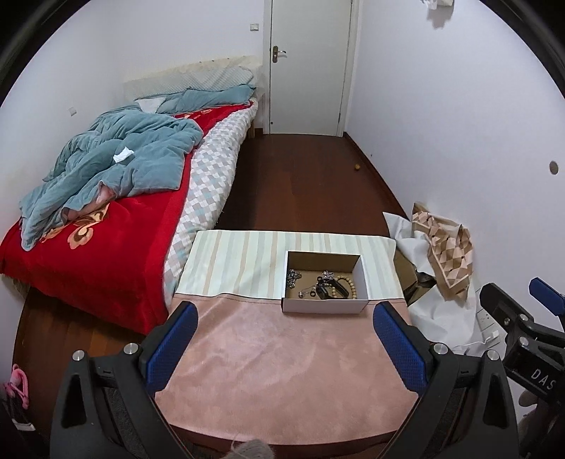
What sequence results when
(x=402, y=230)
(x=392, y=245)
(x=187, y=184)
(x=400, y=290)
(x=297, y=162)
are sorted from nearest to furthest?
(x=400, y=290)
(x=392, y=245)
(x=187, y=184)
(x=402, y=230)
(x=297, y=162)

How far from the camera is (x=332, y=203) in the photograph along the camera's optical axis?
1.46 metres

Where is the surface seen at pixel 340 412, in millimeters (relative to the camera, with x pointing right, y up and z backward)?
(109, -336, -311)

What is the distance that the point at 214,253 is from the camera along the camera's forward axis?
0.56 meters

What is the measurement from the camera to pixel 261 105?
202.1 cm

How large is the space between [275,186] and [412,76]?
1.28 metres

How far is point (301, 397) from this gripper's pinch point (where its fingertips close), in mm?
340

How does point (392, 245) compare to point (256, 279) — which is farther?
point (392, 245)

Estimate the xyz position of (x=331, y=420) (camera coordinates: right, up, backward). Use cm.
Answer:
(9.0, -34.7, -30.0)

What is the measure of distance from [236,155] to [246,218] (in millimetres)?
410

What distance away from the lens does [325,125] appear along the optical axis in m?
2.25

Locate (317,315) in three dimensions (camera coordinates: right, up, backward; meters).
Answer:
(0.076, -0.169, -0.460)

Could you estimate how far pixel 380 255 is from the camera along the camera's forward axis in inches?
22.90

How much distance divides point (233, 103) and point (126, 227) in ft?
4.86

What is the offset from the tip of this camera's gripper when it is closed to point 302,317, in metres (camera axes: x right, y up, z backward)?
(0.042, -0.138, -0.324)

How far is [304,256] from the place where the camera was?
49.9 cm

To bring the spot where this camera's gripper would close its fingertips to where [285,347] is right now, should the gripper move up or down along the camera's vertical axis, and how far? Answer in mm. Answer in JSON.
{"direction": "down", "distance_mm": 188}

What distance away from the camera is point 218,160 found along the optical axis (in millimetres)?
878

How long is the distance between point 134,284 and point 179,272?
0.433 feet

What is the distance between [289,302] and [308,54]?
2332mm

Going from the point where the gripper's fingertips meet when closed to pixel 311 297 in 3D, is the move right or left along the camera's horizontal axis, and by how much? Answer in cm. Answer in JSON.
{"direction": "right", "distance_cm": 6.5}

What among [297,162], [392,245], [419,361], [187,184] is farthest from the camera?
[297,162]

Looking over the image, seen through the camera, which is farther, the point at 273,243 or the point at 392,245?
the point at 392,245

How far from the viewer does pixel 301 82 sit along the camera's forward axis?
1.84 meters

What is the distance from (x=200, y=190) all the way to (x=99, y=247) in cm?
40.5

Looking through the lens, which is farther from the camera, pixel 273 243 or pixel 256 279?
pixel 273 243

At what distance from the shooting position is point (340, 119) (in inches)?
85.83
